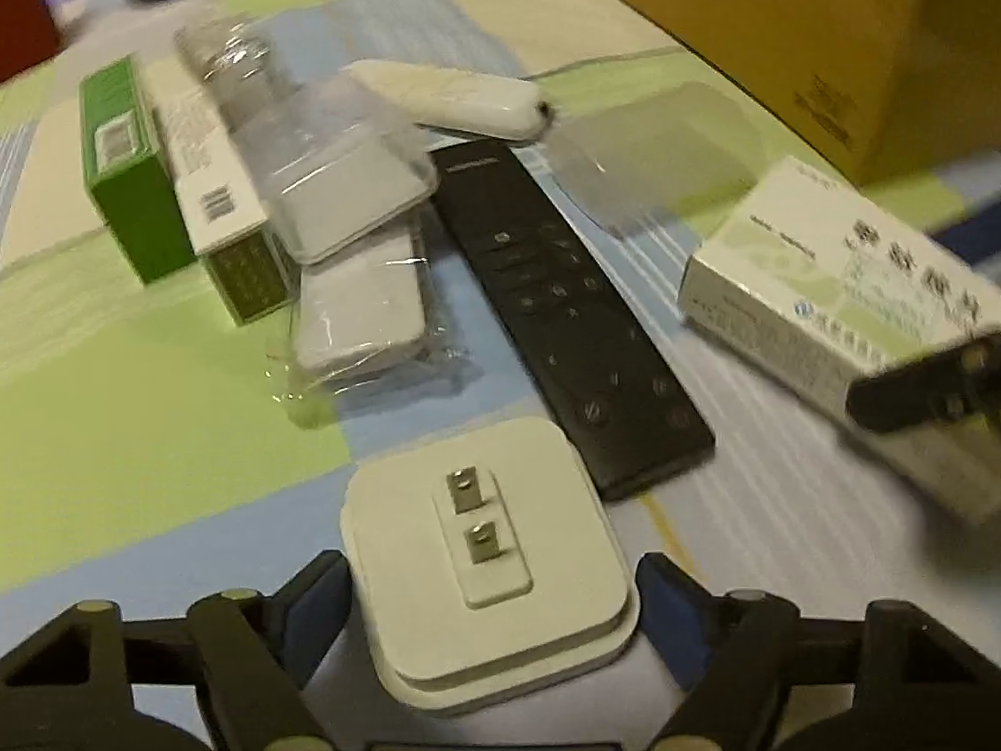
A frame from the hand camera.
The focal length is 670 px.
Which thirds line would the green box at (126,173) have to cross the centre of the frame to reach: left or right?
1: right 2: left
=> 1: right
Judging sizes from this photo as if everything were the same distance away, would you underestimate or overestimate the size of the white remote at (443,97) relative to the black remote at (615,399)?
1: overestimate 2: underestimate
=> 2: underestimate
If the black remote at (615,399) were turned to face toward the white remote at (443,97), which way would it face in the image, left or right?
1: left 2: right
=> 1: left
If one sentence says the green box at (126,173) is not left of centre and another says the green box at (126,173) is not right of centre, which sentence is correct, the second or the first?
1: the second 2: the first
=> 1: the second
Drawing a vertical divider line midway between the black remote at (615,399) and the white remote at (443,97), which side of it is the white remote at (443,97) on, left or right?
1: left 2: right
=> 1: left
